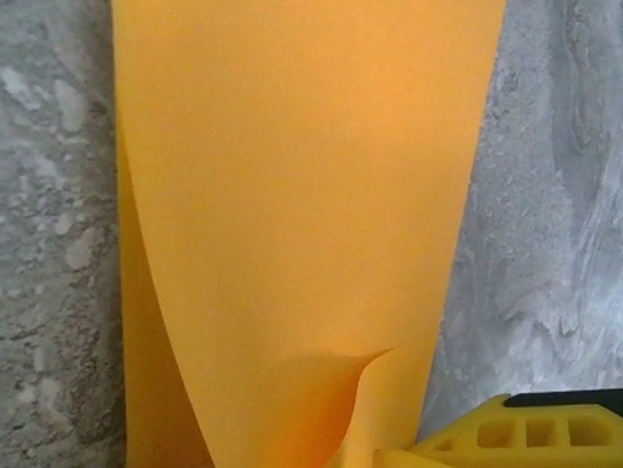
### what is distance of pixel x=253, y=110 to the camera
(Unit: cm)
8.5 cm

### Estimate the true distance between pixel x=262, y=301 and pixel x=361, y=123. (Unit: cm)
3.8 cm

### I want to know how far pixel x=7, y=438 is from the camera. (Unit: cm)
6.6 cm

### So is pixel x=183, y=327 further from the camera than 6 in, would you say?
nope

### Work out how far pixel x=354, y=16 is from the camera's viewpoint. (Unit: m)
0.097 m

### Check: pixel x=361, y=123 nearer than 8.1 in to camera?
yep

